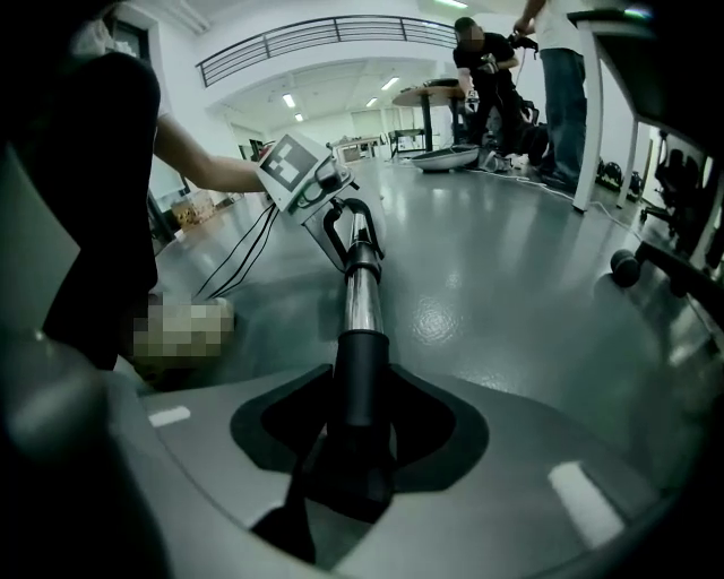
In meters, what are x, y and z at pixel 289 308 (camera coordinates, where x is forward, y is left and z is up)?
(0.246, 0.111, -0.036)

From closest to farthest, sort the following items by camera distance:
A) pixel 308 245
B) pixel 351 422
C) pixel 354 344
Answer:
pixel 351 422 < pixel 354 344 < pixel 308 245

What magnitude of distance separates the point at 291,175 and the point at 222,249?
0.591 metres

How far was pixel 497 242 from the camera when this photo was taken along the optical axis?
0.274m

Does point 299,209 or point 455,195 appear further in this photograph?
point 455,195

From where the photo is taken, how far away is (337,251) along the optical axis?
234mm

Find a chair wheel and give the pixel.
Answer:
[628, 265]

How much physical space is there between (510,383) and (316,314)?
0.233m

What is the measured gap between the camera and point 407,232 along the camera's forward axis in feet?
1.170

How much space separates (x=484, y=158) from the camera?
0.755m

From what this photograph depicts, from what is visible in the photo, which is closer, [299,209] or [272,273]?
[299,209]

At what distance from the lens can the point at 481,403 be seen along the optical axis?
10.8cm

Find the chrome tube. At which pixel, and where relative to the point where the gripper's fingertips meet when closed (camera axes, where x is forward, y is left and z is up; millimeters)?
[362,288], offset (53, -7, 49)

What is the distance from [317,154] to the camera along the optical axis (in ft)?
0.553

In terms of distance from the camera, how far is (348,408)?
85 mm

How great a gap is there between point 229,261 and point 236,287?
199 millimetres

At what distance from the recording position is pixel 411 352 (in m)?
0.163

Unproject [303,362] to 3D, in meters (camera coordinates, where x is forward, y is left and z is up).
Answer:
(0.175, 0.065, -0.087)

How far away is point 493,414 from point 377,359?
0.381ft
